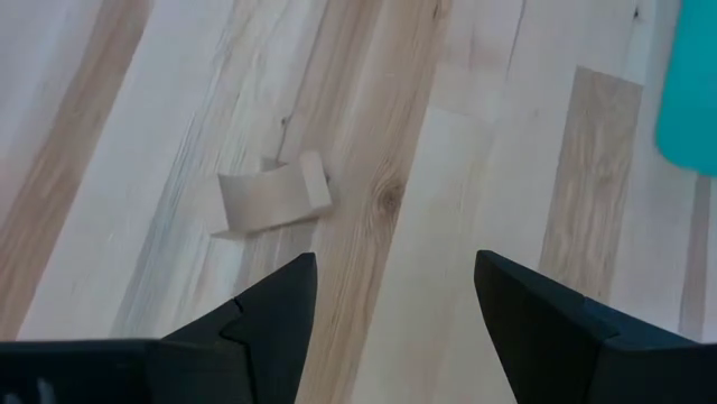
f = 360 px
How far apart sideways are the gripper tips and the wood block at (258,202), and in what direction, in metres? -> My estimate is 0.068 m left.
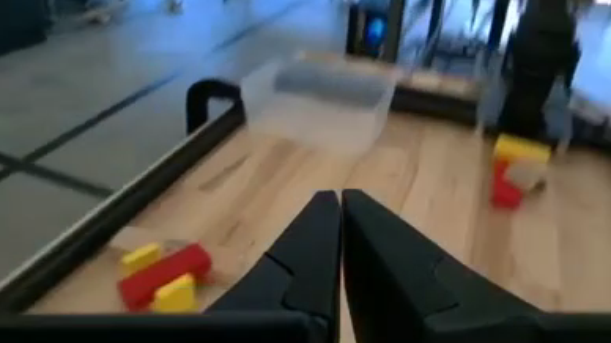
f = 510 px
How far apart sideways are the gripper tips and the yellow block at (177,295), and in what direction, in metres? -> My estimate is 0.102 m left.
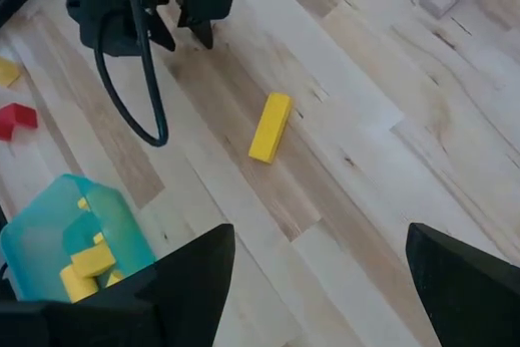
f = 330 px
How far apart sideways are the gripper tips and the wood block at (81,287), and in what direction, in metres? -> My estimate is 0.261 m left.
